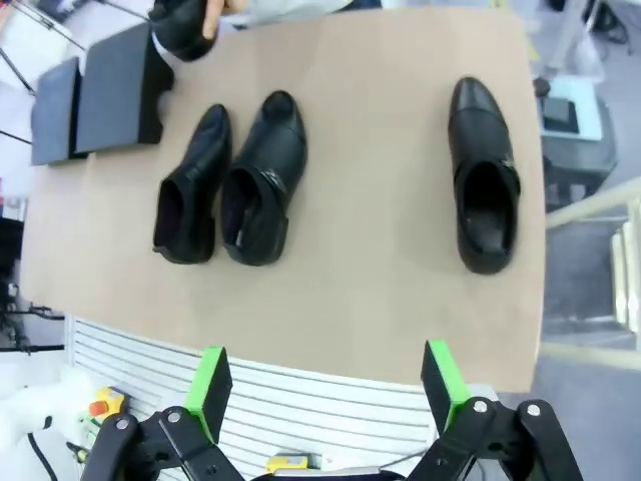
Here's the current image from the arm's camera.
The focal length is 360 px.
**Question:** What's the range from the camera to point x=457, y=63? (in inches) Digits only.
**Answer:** 18.7

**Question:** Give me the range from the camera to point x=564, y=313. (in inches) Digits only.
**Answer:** 44.2

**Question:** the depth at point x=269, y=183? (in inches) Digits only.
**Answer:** 18.3

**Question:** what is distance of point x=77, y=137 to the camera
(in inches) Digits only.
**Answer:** 25.0

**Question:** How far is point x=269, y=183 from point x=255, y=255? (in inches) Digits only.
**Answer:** 3.7

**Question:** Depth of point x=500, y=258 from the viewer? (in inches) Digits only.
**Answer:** 14.2

